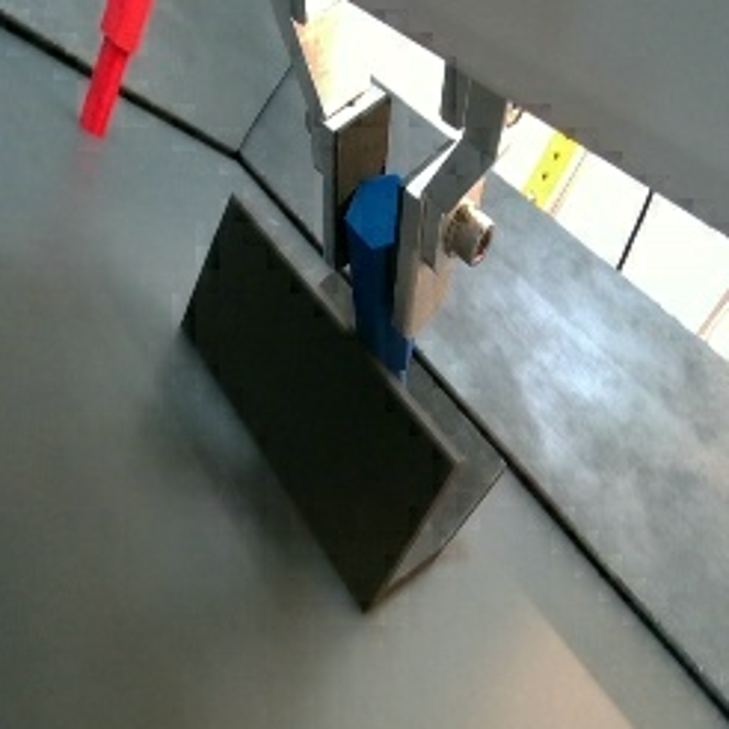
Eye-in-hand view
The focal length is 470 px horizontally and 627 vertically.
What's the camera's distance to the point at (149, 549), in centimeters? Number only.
11.2

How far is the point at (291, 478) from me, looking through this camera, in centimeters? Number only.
16.2

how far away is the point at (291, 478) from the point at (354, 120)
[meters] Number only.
0.091

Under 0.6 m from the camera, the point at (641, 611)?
yep

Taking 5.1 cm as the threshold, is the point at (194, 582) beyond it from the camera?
yep

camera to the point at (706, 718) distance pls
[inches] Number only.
10.3

